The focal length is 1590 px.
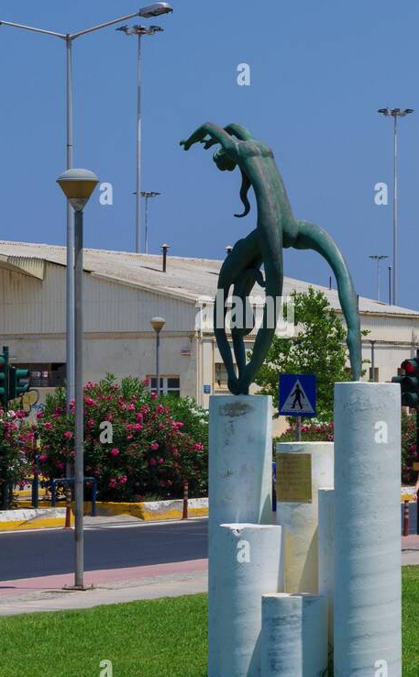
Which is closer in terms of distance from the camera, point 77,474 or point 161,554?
point 77,474

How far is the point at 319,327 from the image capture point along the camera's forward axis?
4504 cm

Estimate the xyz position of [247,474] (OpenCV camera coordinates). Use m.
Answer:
(0.25, 0.91, 10.55)

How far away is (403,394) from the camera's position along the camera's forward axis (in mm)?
27375

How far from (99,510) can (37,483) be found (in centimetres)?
150

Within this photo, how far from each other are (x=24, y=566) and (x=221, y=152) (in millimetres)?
13022

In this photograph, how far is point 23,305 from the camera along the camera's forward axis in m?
56.2

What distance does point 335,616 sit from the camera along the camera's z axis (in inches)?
398

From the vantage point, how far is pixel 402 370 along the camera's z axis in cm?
2793

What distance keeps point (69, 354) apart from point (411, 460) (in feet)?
29.5

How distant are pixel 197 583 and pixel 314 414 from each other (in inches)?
162

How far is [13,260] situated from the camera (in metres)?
54.5

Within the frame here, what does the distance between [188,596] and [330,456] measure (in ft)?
24.8

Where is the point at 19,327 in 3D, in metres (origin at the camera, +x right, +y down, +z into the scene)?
(-6.70, -0.37, 56.27)

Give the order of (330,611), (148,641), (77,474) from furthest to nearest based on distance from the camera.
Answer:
(77,474)
(148,641)
(330,611)

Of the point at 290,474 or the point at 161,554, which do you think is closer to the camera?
the point at 290,474

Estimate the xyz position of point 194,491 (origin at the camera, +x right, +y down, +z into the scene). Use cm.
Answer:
(-33, 342, 3554)

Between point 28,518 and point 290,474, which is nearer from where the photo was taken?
point 290,474

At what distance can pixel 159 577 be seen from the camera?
20.9 metres

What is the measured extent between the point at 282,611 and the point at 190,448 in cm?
2476

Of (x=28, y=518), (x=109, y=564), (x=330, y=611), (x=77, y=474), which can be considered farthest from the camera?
(x=28, y=518)

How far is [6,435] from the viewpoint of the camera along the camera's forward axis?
104 ft

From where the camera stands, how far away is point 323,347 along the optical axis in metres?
45.0
